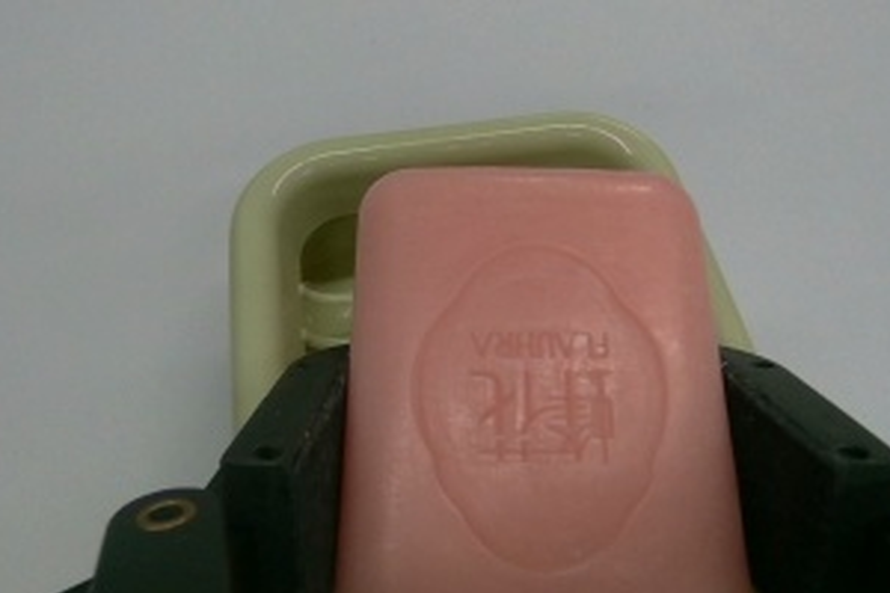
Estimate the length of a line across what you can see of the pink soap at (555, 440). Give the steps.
Physical size ≈ 4.8 cm
Endpoints: (348, 440), (728, 440)
Size in pixels = 728 - 348 = 380 px
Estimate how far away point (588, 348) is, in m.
0.082
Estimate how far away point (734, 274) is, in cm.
14.9
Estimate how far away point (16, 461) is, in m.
0.126
